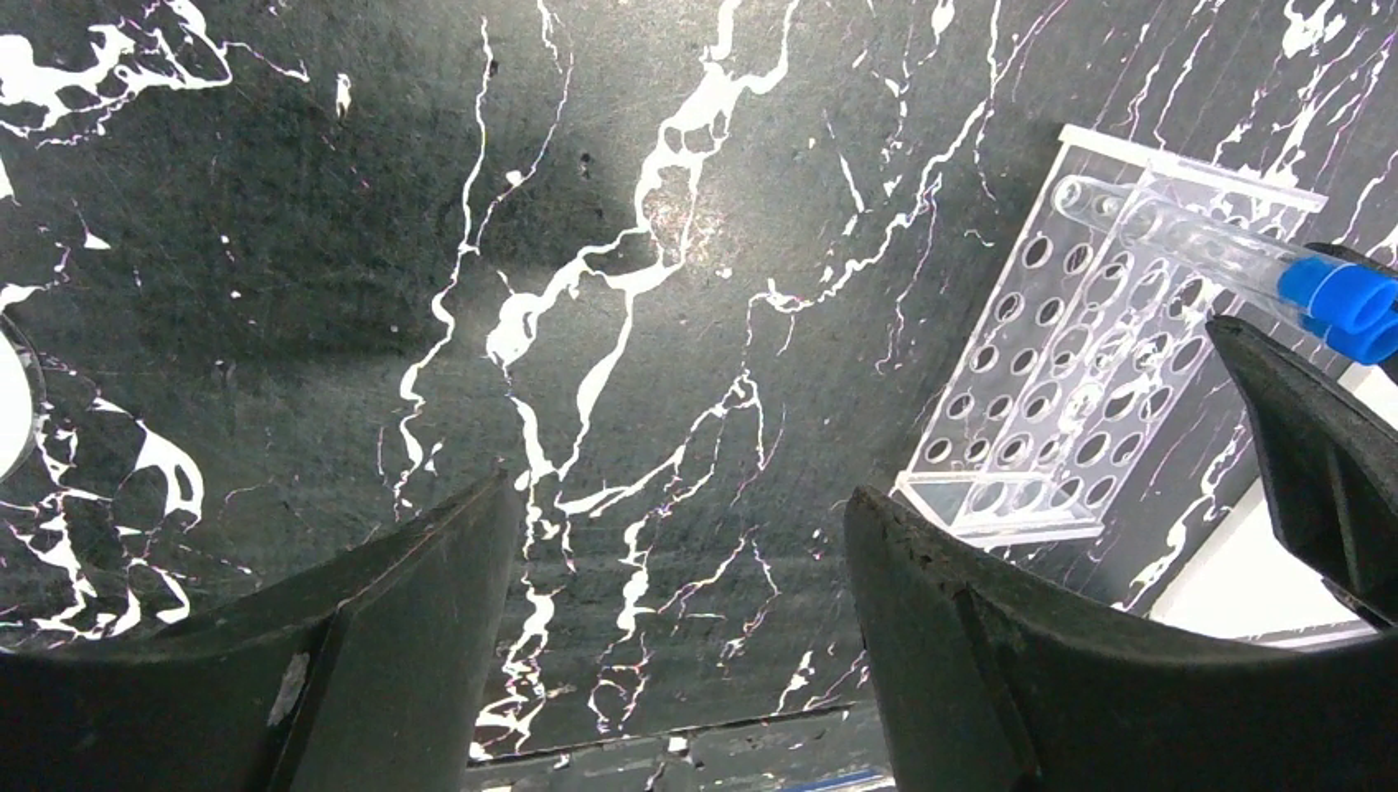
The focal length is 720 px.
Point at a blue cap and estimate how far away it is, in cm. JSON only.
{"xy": [1342, 292], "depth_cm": 14.9}
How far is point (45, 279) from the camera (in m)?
0.139
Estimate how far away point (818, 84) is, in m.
0.172
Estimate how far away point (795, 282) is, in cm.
20.2
